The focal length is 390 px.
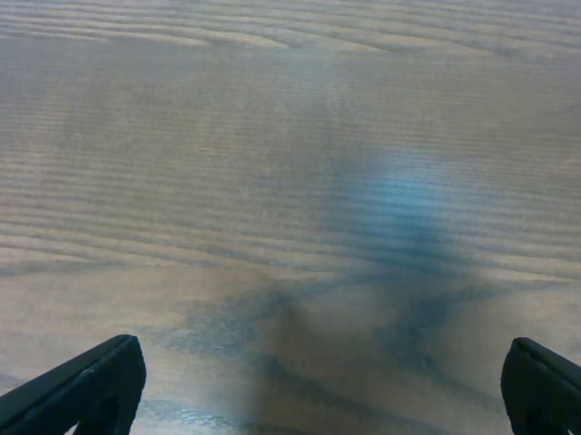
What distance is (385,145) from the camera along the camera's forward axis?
0.831 feet

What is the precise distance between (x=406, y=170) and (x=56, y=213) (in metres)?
0.213

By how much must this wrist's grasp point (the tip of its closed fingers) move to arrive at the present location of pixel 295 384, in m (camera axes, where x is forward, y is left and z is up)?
(0.095, 0.003, -0.047)

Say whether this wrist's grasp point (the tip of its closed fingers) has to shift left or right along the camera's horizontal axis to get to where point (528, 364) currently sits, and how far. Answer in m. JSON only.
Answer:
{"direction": "right", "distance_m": 0.045}

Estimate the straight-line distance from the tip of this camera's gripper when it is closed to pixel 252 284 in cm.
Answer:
12.3

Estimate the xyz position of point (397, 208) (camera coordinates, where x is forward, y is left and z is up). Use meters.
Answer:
(0.231, -0.064, 0.005)

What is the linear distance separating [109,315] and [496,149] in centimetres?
25.2

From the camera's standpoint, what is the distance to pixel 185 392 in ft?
0.631

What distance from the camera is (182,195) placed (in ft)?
0.799

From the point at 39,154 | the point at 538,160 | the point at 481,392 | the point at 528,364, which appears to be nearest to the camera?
the point at 528,364

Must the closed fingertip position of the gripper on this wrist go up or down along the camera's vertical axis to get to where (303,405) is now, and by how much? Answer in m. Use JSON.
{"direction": "down", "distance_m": 0.055}

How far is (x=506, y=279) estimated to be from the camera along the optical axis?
20.8 cm

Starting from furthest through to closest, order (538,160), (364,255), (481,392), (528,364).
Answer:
(538,160) → (364,255) → (481,392) → (528,364)

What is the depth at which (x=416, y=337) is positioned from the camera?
197 mm

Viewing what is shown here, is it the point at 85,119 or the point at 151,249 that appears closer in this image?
the point at 151,249

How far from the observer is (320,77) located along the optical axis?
0.284 metres

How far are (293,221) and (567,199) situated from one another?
169 mm

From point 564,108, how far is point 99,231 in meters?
0.316

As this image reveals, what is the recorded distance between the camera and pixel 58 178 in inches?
9.99

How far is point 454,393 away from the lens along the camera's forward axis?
18.4 cm

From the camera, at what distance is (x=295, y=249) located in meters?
0.223

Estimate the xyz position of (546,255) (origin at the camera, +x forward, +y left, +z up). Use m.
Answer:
(0.213, -0.146, -0.022)

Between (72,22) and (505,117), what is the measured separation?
0.339 m

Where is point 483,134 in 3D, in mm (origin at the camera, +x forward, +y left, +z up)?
(254, -130, 56)

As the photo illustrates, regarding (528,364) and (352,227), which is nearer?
(528,364)

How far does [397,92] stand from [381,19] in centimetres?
8.0

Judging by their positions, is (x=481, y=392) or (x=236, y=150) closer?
(x=481, y=392)
